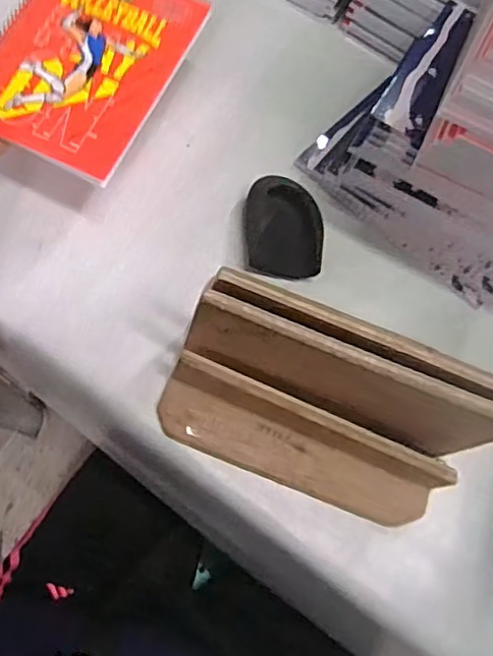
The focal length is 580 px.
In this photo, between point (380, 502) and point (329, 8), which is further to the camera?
point (329, 8)

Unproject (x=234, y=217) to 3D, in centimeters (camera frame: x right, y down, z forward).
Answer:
(-1.3, -9.9, 50.6)

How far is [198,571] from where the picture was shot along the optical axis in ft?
2.094

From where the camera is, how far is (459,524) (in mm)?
471

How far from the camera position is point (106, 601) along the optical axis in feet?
1.885

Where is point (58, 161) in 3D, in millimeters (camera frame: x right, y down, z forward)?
(-147, -131, 424)

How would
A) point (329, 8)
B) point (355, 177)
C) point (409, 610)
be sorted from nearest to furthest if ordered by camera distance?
point (409, 610) < point (355, 177) < point (329, 8)

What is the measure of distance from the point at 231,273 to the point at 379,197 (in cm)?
21.0

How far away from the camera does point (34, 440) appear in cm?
112.5

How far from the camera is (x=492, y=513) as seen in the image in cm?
48.1

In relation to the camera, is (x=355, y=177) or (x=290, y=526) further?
(x=355, y=177)

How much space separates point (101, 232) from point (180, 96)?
165 millimetres

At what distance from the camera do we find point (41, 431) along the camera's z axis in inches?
44.69

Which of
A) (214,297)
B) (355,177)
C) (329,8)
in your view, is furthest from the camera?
(329,8)

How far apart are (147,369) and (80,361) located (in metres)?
0.053

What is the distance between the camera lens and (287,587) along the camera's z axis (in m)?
0.553

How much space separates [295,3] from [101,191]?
305mm

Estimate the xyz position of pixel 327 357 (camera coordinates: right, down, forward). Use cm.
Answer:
(4.5, 1.5, 37.1)

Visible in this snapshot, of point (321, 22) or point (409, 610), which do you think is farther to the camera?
point (321, 22)

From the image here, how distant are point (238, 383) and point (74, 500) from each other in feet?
0.966

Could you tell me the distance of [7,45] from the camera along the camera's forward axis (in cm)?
43.6

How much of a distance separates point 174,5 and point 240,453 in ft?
1.225

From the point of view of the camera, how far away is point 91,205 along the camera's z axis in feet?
1.593
